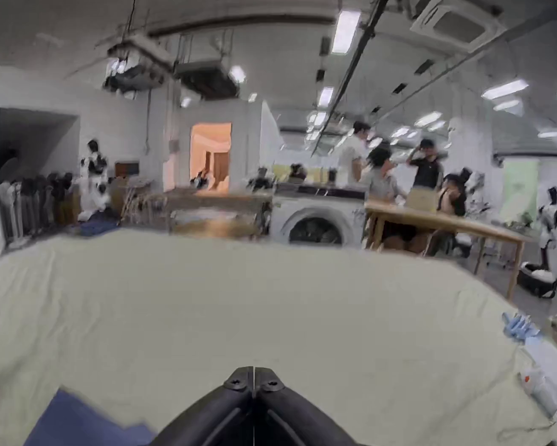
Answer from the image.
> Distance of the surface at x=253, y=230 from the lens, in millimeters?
1927 mm
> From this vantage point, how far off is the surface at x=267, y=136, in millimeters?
7103 mm
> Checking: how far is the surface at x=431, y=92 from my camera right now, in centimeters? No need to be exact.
600 cm
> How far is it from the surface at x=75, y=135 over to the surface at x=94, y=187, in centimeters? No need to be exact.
182 cm
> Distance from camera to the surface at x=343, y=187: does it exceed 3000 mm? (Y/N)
N
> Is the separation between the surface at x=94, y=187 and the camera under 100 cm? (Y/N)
N
